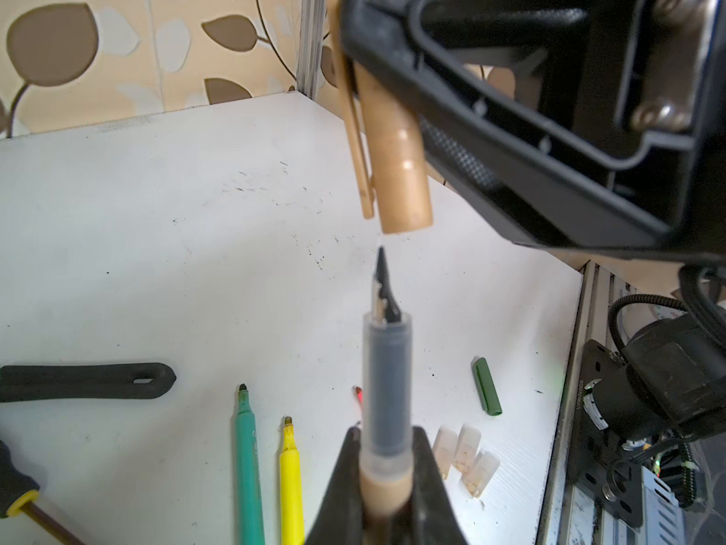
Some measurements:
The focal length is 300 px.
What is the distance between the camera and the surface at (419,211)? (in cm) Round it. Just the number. 7
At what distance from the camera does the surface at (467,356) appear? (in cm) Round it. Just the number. 34
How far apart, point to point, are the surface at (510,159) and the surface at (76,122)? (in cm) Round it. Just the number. 63
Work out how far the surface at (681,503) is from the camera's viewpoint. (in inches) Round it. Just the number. 11
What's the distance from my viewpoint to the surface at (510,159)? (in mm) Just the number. 63
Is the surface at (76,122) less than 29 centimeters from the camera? No
